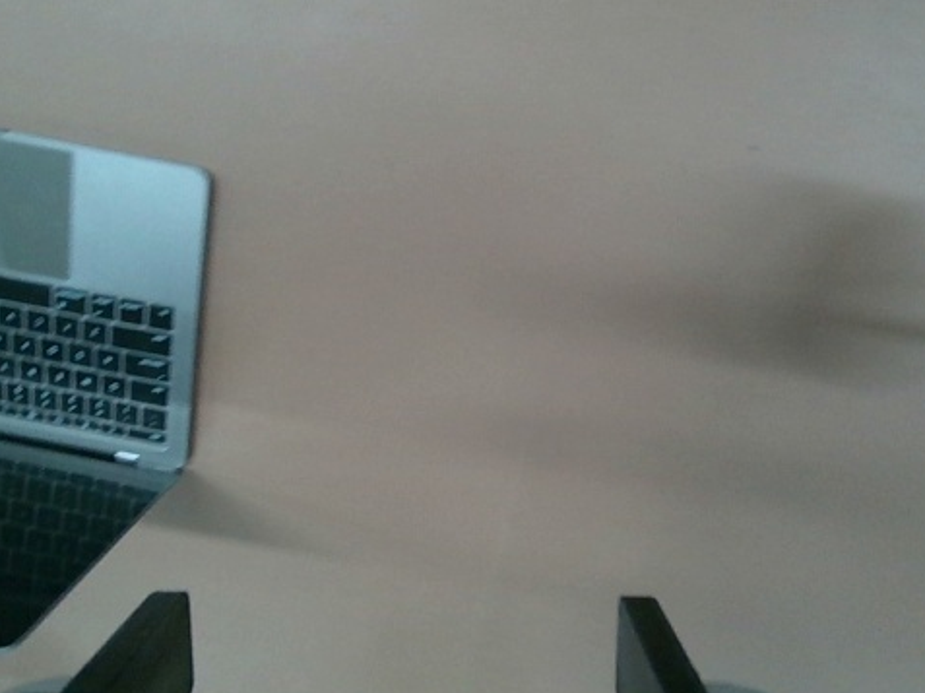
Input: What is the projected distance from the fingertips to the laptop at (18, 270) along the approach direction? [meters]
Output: 0.330 meters
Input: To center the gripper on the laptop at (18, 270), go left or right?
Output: left
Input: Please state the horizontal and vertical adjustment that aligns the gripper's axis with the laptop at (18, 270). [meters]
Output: 0.272 meters to the left; 0.068 meters up
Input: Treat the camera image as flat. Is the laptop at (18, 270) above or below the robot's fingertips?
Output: above
